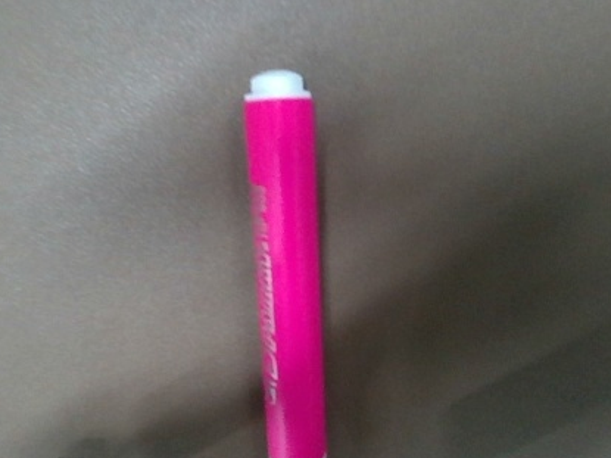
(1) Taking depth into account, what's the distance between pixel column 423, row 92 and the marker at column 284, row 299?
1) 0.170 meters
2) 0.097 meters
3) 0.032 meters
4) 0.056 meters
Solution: 4
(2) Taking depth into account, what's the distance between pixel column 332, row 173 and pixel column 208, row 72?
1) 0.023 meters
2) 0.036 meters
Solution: 2
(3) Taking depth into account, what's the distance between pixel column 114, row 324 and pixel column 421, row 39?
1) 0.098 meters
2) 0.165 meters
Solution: 1
